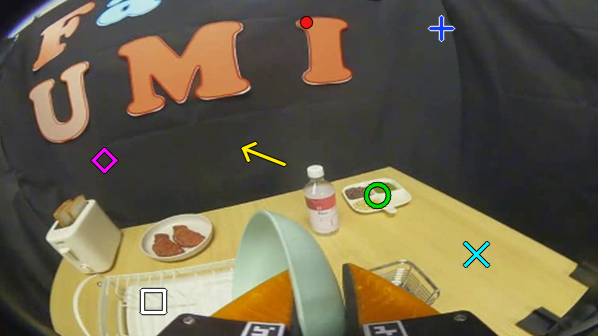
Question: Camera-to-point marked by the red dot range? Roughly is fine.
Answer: Looks like 616 mm.

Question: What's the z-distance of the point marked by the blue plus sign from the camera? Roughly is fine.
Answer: Somewhere near 698 mm.

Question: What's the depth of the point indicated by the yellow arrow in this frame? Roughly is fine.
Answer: Close to 714 mm.

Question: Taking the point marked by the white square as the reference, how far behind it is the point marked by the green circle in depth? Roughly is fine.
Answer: It's 291 mm farther away.

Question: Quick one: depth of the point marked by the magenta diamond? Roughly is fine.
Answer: Its depth is about 589 mm.

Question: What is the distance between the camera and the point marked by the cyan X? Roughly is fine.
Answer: The point marked by the cyan X sits about 384 mm away.

